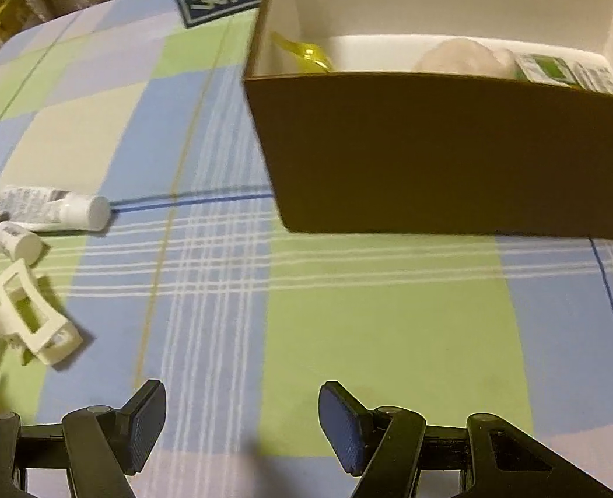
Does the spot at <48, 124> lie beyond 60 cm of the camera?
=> No.
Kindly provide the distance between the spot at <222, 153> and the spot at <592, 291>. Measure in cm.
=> 28.4 cm.
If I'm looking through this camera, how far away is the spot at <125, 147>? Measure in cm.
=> 35.3 cm.
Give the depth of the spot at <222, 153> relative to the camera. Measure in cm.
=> 33.2 cm.
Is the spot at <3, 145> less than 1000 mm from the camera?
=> Yes.
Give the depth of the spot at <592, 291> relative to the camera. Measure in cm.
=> 23.6 cm.
